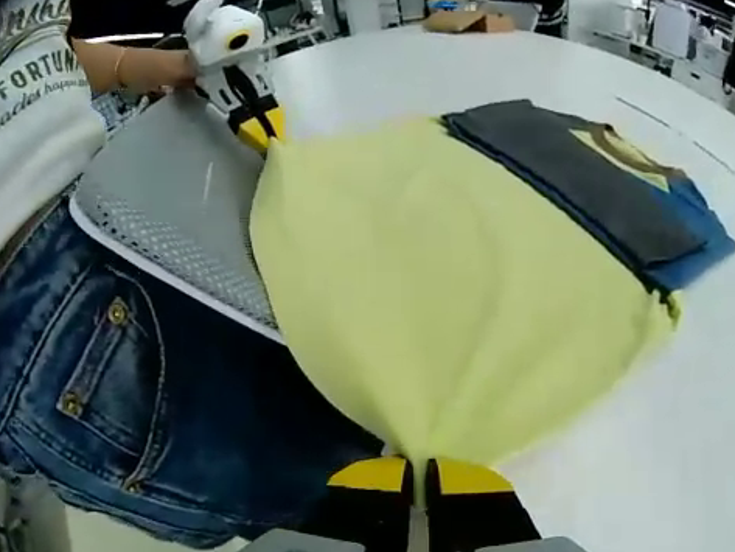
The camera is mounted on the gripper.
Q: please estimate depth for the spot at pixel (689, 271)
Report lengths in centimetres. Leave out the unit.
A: 15.6
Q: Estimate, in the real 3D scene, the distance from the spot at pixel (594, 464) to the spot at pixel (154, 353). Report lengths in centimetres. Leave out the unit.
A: 23.6
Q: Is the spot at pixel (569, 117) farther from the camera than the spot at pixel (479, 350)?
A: Yes.
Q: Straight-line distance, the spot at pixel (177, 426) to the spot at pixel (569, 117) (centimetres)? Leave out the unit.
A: 50.0
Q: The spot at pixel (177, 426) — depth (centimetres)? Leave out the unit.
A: 15.5
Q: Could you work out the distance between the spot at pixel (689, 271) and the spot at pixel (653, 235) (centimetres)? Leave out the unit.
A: 4.1
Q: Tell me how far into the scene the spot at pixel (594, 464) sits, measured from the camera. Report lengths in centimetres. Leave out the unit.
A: 11.0
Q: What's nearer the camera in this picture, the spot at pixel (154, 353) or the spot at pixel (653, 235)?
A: spot at pixel (154, 353)
